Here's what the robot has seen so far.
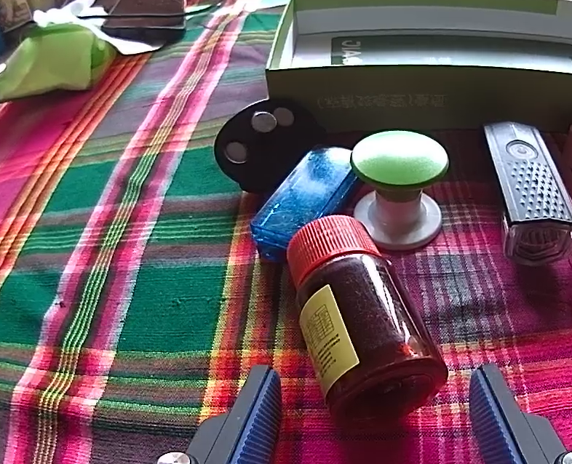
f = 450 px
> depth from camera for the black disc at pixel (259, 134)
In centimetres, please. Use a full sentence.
As far as I can tell, the black disc at pixel (259, 134) is 18.5 cm from the camera.
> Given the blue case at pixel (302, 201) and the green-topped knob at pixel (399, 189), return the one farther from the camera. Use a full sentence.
Of the blue case at pixel (302, 201) and the green-topped knob at pixel (399, 189), the camera is farther from the blue case.
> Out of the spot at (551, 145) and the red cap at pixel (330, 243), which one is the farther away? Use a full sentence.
As for the spot at (551, 145) and the red cap at pixel (330, 243), the farther away is the spot at (551, 145).
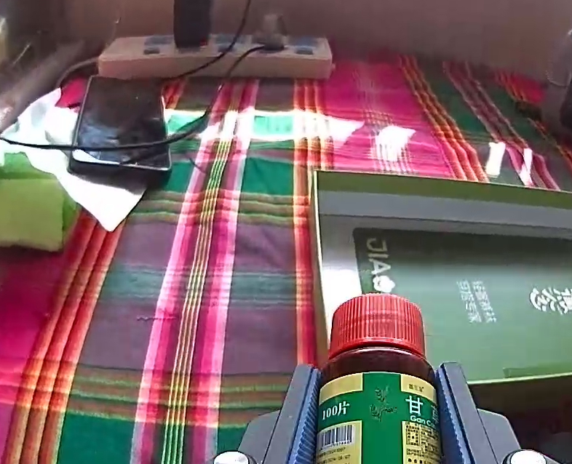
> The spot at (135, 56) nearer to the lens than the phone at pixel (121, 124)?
No
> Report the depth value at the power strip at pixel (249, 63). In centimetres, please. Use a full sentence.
The power strip at pixel (249, 63) sits 45.0 cm from the camera.
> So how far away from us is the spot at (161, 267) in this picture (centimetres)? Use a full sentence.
The range from the camera to the spot at (161, 267) is 25.5 cm.
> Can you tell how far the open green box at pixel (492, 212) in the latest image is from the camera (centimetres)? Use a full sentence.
The distance from the camera to the open green box at pixel (492, 212) in the latest image is 28.6 cm.
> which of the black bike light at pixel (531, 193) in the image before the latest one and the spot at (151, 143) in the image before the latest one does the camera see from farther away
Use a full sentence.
Comparing the spot at (151, 143) in the image before the latest one and the black bike light at pixel (531, 193) in the image before the latest one, the more distant object is the spot at (151, 143) in the image before the latest one.
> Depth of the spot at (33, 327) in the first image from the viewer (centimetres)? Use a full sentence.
In camera coordinates, the spot at (33, 327) in the first image has a depth of 15.9 cm.
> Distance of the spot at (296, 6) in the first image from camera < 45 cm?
Yes
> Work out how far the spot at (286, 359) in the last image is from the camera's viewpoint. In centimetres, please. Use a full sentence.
The spot at (286, 359) in the last image is at a depth of 21.2 cm.
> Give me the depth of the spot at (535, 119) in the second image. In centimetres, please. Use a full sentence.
In camera coordinates, the spot at (535, 119) in the second image has a depth of 45.3 cm.
